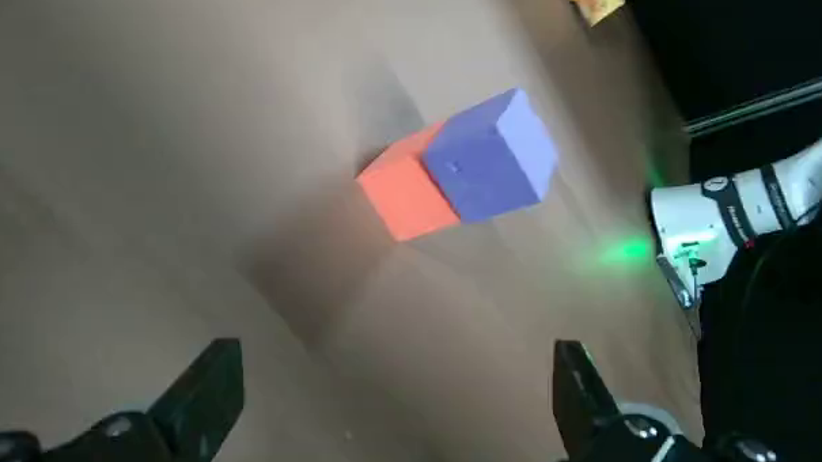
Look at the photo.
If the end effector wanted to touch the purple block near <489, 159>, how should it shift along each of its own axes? Right 1.7 inches, then up 1.5 inches, then forward 7.1 inches.
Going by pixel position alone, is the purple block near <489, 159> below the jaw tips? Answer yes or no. No.
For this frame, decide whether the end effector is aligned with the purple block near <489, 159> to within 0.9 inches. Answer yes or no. No.
